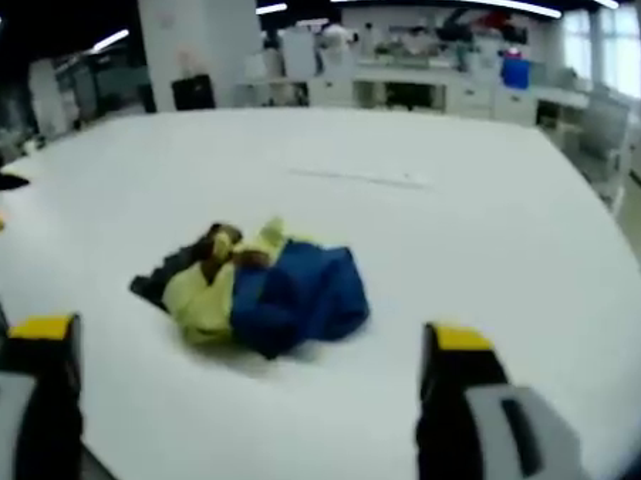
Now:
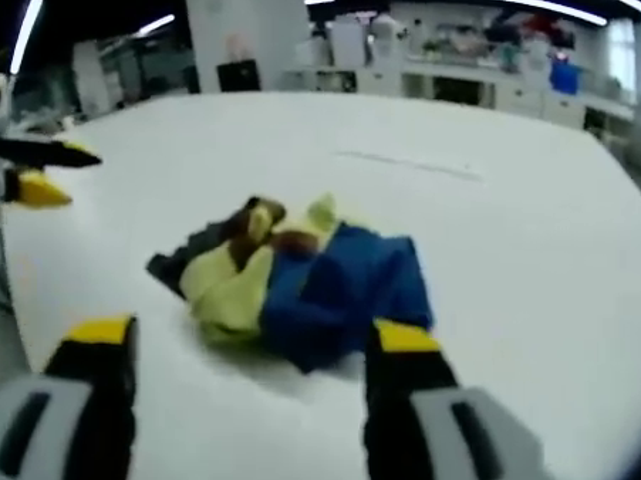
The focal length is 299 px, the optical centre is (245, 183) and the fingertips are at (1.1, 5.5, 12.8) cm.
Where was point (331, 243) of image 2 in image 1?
[281, 257]
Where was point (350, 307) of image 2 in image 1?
[300, 306]
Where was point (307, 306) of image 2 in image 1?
[266, 307]
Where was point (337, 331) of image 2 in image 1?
[292, 325]
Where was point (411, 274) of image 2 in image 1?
[349, 278]
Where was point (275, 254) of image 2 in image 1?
[236, 269]
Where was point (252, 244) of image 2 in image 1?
[218, 263]
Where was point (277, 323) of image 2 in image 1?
[243, 322]
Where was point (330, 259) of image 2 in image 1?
[280, 270]
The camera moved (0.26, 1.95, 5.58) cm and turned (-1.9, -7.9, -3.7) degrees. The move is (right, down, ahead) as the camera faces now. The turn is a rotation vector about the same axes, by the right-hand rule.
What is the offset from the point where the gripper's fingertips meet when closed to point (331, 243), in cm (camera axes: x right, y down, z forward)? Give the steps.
Same point in image 1: (281, 257)
Lens distortion: too large to triangulate
Estimated depth ~ 22.3 cm
Right of the camera ~ 6.7 cm
Down from the camera ~ 4.7 cm
From the fingertips = (right, down, depth) - fingertips = (6.7, 4.7, 22.3) - (1.1, 5.5, 12.8) = (5.6, -0.8, 9.5) cm
Between the fingers? no
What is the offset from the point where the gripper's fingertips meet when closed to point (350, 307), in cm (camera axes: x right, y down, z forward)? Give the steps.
Same point in image 1: (300, 306)
Lens distortion: too large to triangulate
Estimated depth ~ 17.9 cm
Right of the camera ~ 7.0 cm
Down from the camera ~ 8.3 cm
From the fingertips = (right, down, depth) - fingertips = (7.0, 8.3, 17.9) - (1.1, 5.5, 12.8) = (5.9, 2.8, 5.1) cm
Between the fingers? no
